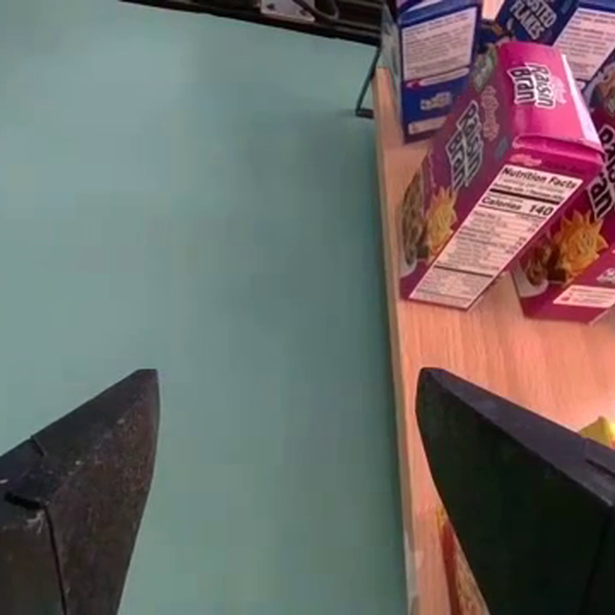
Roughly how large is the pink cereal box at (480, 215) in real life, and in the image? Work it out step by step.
Actual size ≈ 13.1 cm
Opposite edges: (432, 300), (566, 64)
Size in pixels = sqrt((566 - 432)^2 + (300 - 64)^2) = 271 px
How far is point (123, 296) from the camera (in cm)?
34.8
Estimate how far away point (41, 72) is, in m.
0.446
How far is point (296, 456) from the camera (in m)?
0.310
